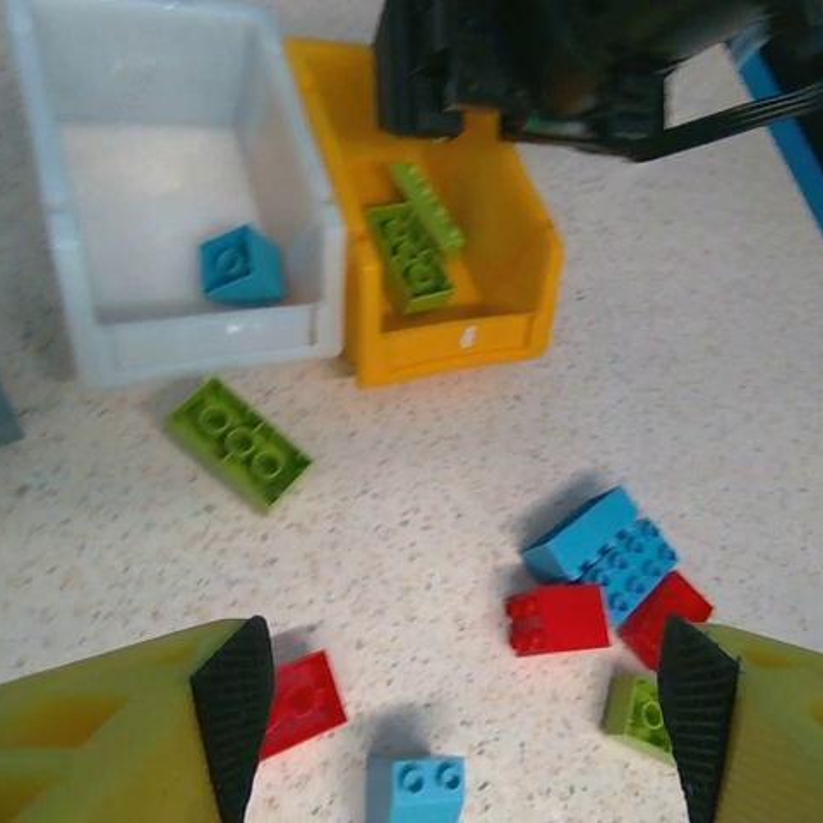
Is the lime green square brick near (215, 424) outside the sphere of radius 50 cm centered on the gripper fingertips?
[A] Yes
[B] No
[B] No
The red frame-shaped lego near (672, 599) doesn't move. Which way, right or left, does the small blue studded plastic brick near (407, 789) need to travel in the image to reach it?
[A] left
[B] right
[B] right
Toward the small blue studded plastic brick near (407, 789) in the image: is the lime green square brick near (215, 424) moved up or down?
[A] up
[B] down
[B] down
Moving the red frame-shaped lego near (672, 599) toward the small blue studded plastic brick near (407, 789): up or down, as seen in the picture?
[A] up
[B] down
[B] down
